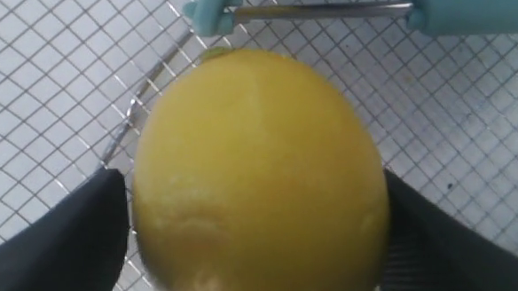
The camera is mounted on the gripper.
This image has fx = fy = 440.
For the jaws to reach the lemon at column 258, row 184, they need to travel 0.2 cm right, 2.0 cm up and 2.2 cm back.
